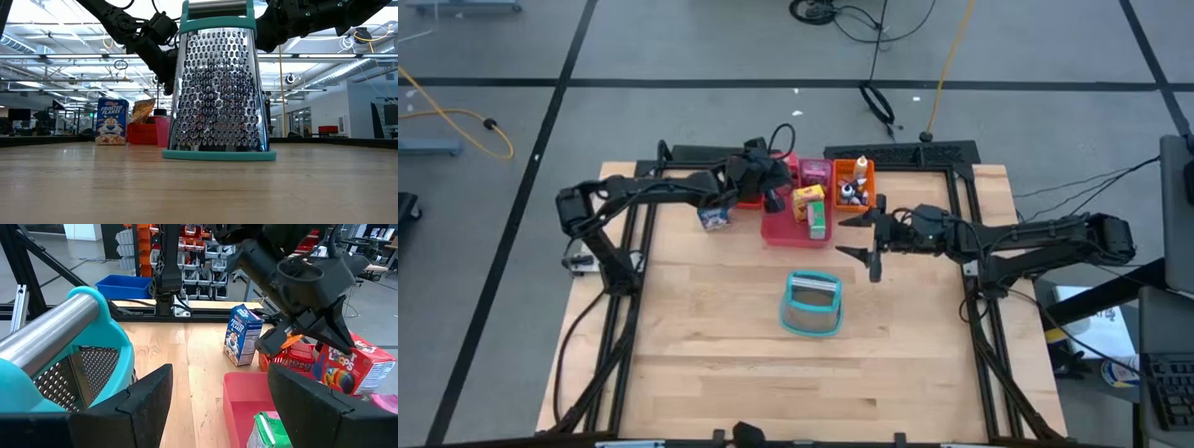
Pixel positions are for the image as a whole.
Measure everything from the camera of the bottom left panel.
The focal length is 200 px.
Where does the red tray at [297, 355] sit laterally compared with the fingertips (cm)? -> That's 17.9 centimeters to the right.
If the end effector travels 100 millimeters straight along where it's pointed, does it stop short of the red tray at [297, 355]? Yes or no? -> Yes
